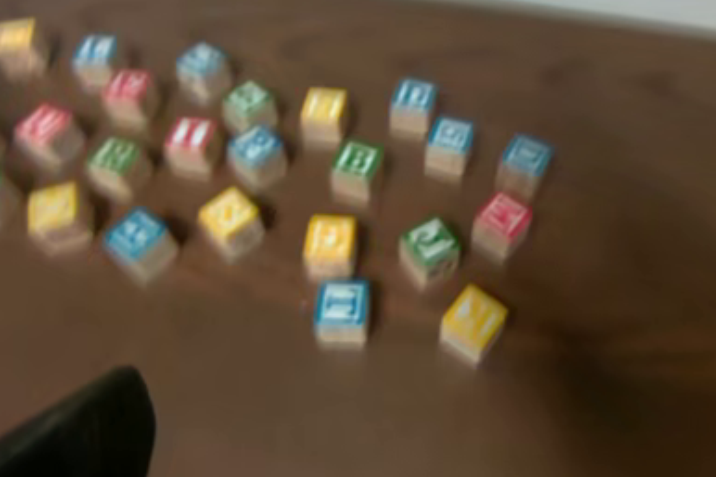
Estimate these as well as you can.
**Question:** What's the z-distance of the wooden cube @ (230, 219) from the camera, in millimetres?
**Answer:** 407 millimetres

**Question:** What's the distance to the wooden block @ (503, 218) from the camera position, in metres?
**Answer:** 0.412 metres

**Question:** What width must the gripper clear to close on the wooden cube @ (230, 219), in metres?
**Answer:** 0.039 metres

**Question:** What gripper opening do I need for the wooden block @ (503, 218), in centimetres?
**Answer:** 3.5 centimetres

